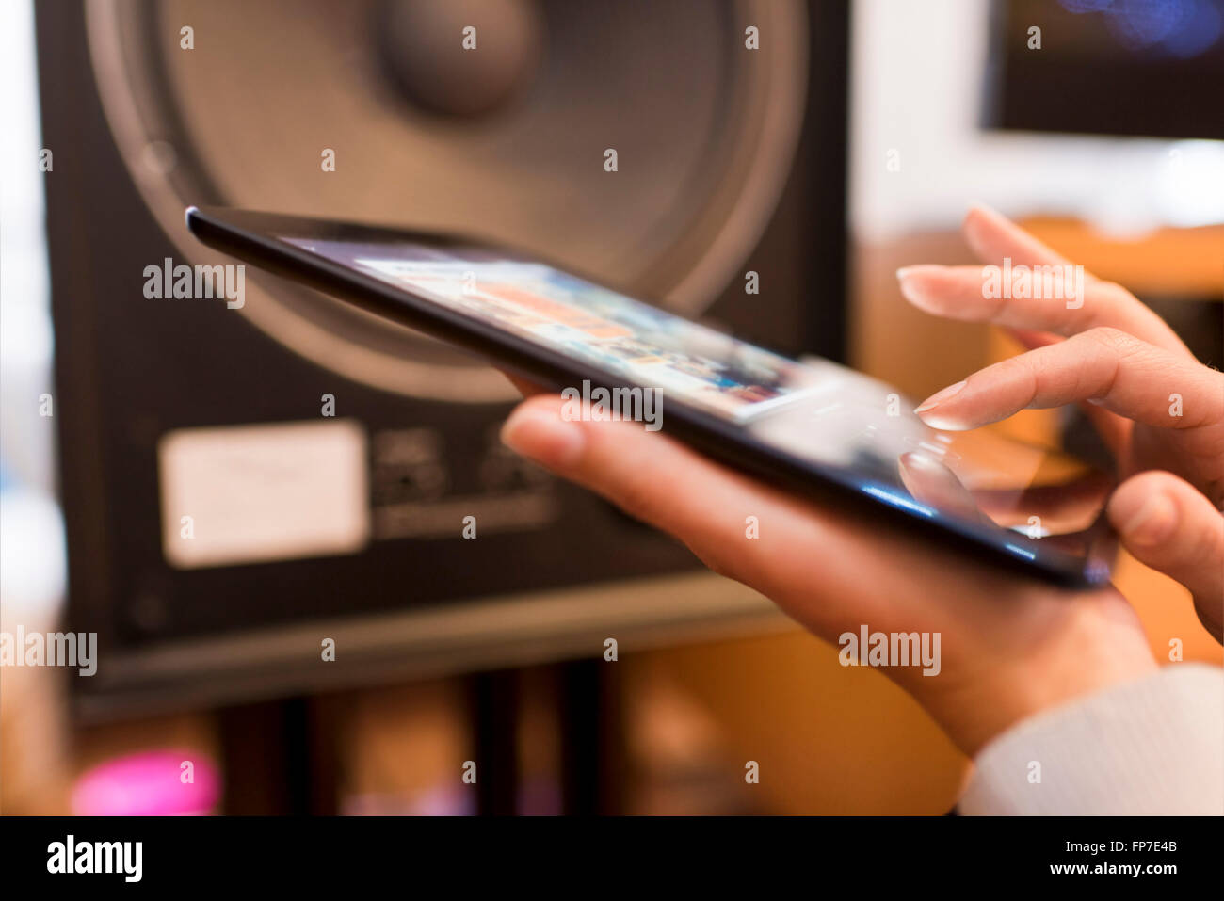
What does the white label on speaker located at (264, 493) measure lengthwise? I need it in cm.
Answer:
9.3
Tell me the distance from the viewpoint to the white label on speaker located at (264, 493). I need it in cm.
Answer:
55.0
